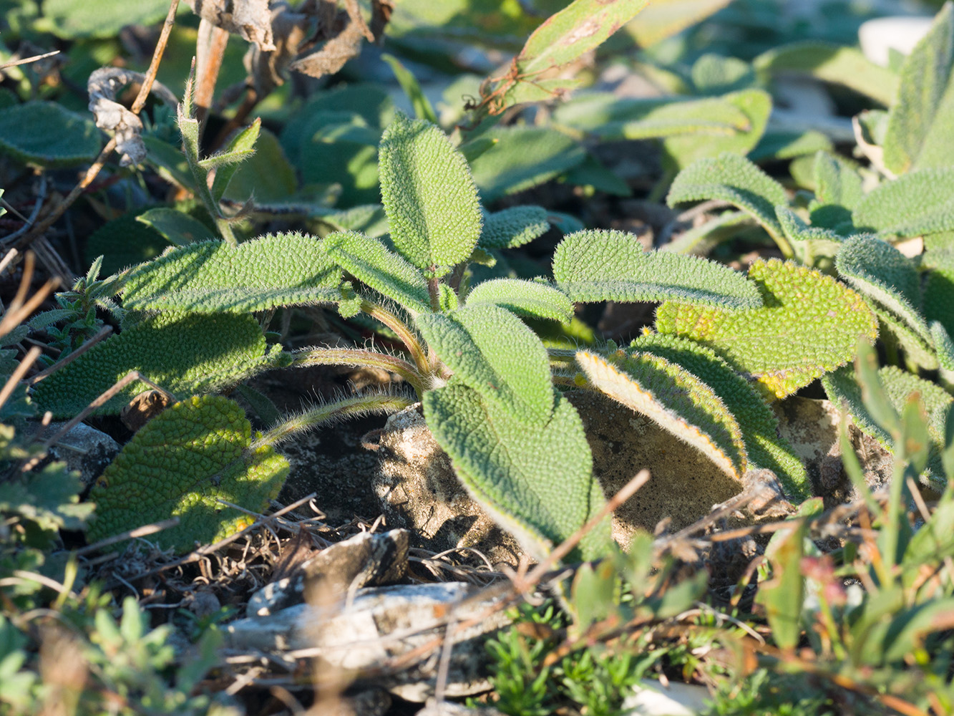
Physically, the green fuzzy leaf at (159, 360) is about 0.047 m in length.
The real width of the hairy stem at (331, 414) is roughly 0.003 m.
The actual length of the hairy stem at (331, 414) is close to 0.033 m.
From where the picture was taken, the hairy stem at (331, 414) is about 0.246 m away.
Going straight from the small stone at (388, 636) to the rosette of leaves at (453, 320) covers 0.065 m.
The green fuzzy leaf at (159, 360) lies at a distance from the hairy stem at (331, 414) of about 0.036 m.
